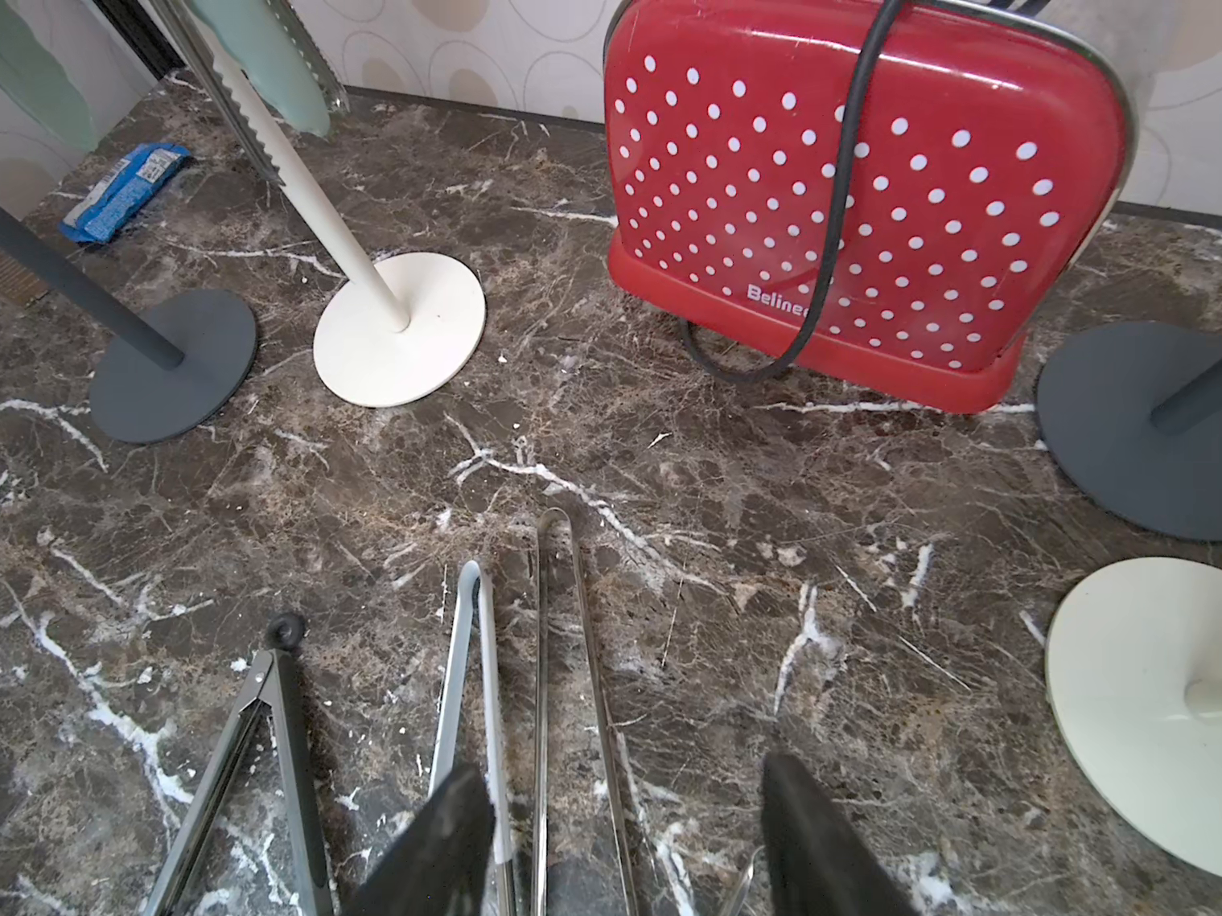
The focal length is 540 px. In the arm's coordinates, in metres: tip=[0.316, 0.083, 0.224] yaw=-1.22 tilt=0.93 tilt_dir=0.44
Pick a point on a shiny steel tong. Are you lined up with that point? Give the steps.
Shiny steel tong: at (554, 514)
Spot straight below the gripper: (670, 776)
Error right in the image ≈ -0.071 m
Error up in the image ≈ 0.141 m
Image right, in the arm's axes = (cos(yaw), sin(yaw)) = (cos(-1.22), sin(-1.22)) = (0.344, -0.939)
Image up, in the arm's axes = (-sin(yaw), cos(yaw)) = (0.939, 0.344)
Move = error right × image right + error up × image up = -0.071 × (0.344, -0.939) + 0.141 × (0.939, 0.344) = (0.108, 0.115) m
Target = tip + move = (0.316, 0.083) + (0.108, 0.115) = (0.424, 0.198) m
Distance to move = √(0.108² + 0.115²) = 0.158 m
Lined up (within 0.02 m)? 0.158 ≥ 0.02, so no
